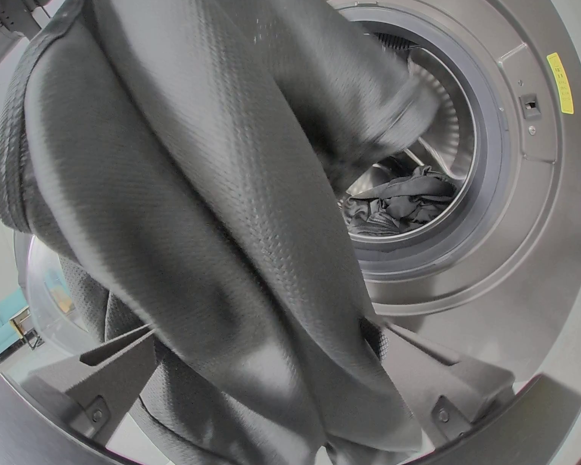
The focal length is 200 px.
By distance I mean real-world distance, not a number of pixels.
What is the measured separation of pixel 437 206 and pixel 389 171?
20.2 cm

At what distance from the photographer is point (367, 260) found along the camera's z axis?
0.28m

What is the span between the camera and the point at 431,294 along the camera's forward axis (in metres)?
0.23

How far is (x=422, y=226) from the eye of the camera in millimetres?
276

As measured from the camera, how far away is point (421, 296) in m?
0.24

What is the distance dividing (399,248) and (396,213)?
0.06 metres

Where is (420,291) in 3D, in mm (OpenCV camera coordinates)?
(174, 80, 234)

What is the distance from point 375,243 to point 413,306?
11.1 centimetres

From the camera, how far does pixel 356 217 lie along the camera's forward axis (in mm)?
381

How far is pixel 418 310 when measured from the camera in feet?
0.80

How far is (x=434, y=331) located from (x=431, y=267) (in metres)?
0.12

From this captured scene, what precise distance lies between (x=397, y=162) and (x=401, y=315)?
0.33 metres

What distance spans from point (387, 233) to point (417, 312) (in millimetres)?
133

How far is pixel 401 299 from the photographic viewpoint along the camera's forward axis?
25.6cm

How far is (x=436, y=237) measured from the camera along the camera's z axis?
0.741ft

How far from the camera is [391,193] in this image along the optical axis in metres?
0.32

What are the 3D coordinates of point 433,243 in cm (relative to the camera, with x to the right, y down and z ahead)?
(18.1, 1.6, 22.1)

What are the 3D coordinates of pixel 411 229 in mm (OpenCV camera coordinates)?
(194, -3, 291)
